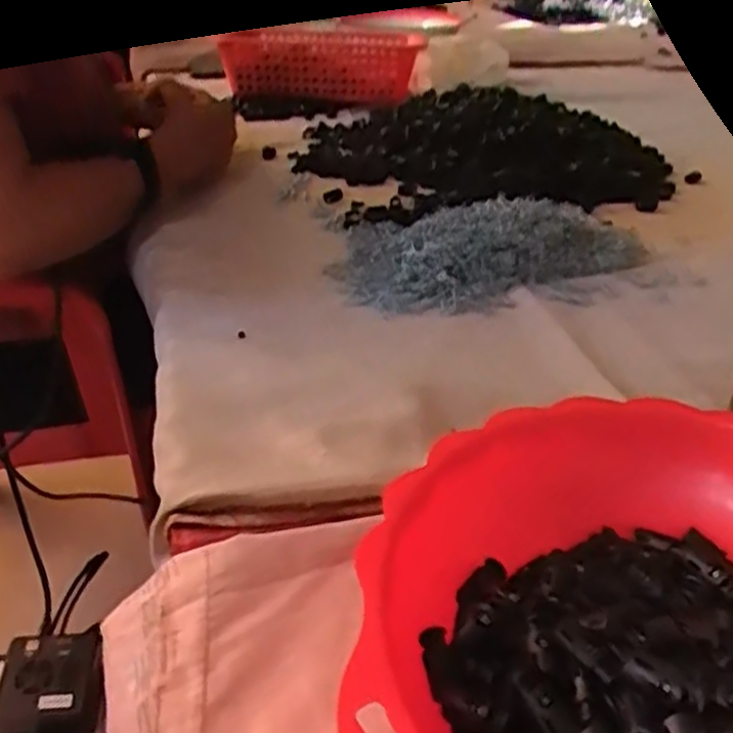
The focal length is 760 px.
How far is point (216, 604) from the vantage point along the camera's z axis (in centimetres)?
35.1

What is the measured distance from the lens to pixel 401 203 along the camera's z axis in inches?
29.26

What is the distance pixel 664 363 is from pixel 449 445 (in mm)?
265

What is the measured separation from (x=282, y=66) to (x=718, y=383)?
740 mm

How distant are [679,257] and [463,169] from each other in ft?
0.784

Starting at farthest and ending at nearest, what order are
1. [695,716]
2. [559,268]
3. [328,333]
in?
[559,268] → [328,333] → [695,716]

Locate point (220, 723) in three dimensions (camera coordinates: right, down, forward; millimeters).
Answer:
(-59, 143, 305)

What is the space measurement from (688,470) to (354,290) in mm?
317

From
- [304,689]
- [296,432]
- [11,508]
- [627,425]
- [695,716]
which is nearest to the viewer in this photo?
[695,716]

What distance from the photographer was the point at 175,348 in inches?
21.97

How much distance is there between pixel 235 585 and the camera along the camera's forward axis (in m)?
0.360

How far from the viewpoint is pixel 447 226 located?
0.626 metres

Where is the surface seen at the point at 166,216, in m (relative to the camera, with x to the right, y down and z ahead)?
(-0.194, -0.146, 0.737)

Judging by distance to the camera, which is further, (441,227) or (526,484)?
(441,227)

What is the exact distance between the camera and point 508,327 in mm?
556

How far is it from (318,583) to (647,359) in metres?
0.294

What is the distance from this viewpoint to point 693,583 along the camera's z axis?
0.330m

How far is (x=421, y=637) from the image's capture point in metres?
0.296

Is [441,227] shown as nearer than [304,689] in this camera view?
No

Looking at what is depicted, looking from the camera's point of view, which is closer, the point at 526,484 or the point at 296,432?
the point at 526,484

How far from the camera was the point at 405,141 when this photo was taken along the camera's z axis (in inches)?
33.94

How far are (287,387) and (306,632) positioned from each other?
19.3cm

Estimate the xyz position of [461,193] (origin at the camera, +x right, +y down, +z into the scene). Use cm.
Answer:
(9.2, -16.7, 73.4)
